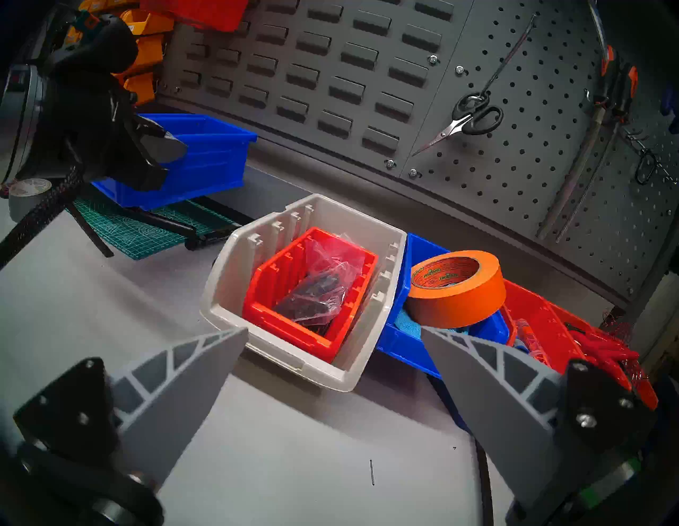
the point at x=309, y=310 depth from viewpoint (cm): 26.7
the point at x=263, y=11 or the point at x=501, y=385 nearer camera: point at x=501, y=385
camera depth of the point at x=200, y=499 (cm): 15.4
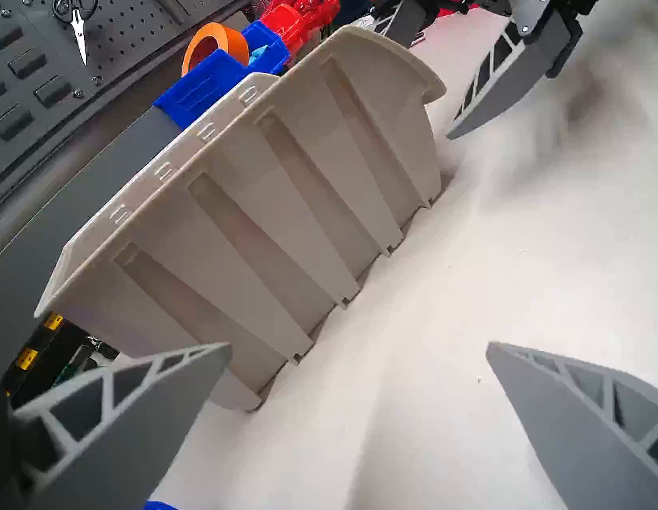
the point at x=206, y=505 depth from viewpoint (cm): 20.1
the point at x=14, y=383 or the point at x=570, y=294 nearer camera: point at x=570, y=294
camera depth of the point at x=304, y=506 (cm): 16.6
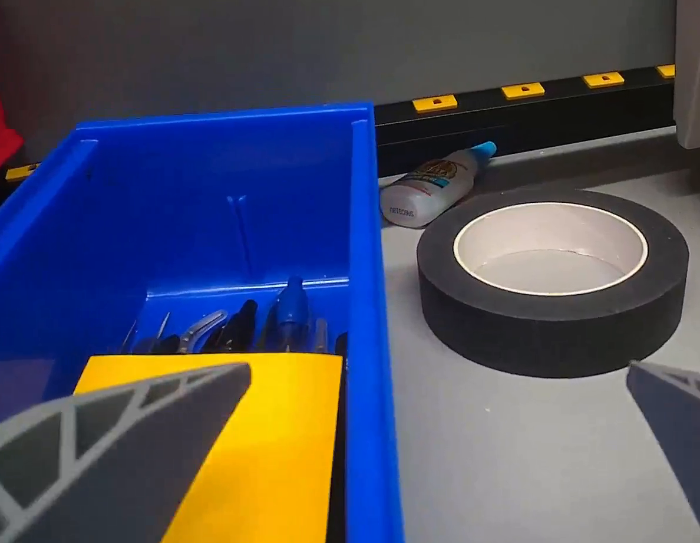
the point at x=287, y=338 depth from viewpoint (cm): 19.1
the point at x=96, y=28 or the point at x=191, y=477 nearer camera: point at x=191, y=477
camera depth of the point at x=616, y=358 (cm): 19.2
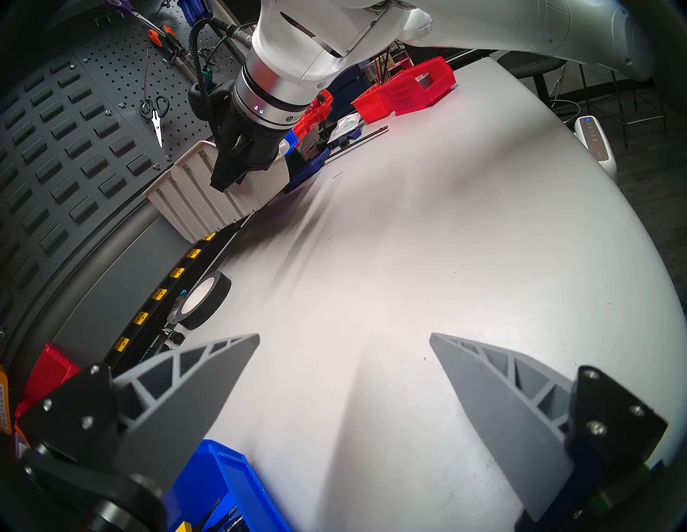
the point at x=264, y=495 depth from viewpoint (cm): 13.6
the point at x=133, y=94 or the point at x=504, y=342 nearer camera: point at x=504, y=342
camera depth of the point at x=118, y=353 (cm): 42.9
